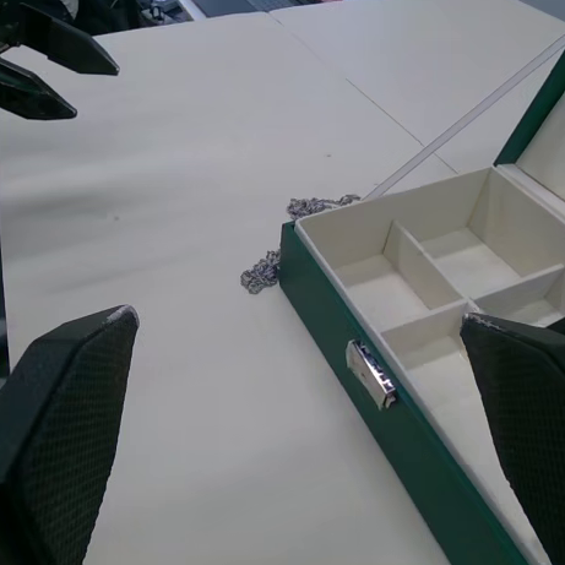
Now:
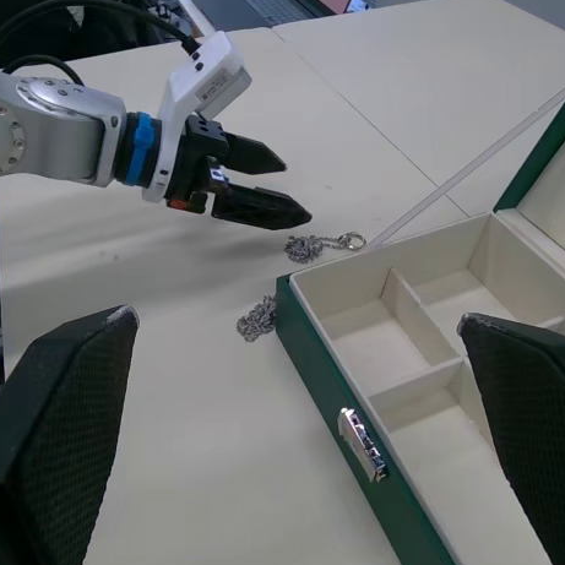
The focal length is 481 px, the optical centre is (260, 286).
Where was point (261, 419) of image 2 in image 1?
[267, 365]
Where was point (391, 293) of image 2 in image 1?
[393, 247]
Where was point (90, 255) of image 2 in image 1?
[91, 216]
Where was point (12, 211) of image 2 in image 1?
[12, 176]
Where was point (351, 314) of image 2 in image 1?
[354, 267]
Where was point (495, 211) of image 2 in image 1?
[496, 165]
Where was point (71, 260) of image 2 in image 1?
[73, 221]
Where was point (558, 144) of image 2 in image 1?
[556, 95]
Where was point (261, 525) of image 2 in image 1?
[270, 463]
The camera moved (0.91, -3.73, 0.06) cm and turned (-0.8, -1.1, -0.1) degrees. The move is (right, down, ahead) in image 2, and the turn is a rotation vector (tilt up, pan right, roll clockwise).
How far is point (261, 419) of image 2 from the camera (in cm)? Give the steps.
In image 1: (267, 365)
Lens distortion: small
With the camera's turn undone = (267, 365) rotated by (0.8, 1.1, 0.1) degrees = (276, 358)
Disparity in y = 358 - 419 = -61 px
Pixels from centre = 358 - 286 = 72 px
Depth = (focal length * move down - pixels from centre * move ahead) / disparity = (481 * (-3.73) - 72 * 0.06) / (-61) = (-1794.13 - 4.32) / (-61) = -1798.45 / (-61) = 29.5 cm
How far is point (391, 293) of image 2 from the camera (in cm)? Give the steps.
In image 1: (393, 247)
Lens distortion: small
With the camera's turn undone = (393, 247) rotated by (0.8, 1.1, 0.1) degrees = (403, 240)
Disparity in y = 240 - 293 = -53 px
Pixels from centre = 240 - 286 = -46 px
Depth = (focal length * move down - pixels from centre * move ahead) / disparity = (481 * (-3.73) - (-46) * 0.06) / (-53) = (-1794.13 - (-2.76)) / (-53) = -1791.37 / (-53) = 33.8 cm
